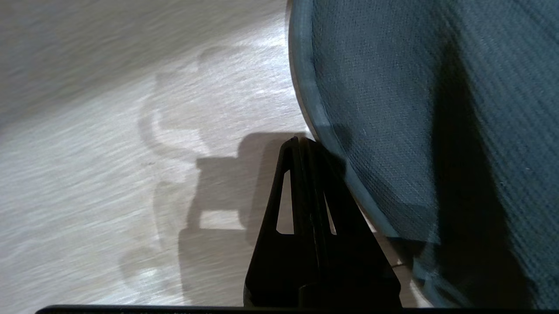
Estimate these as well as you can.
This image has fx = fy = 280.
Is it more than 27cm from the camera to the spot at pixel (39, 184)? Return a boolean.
False
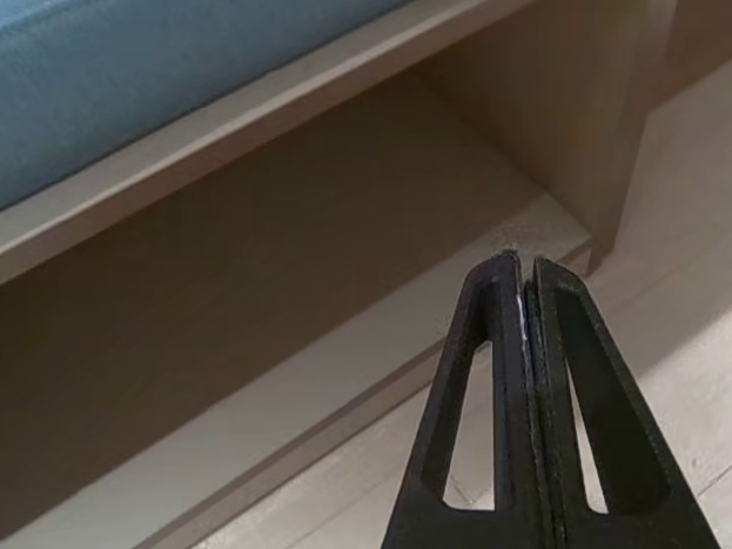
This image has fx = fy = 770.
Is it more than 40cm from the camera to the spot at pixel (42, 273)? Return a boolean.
True
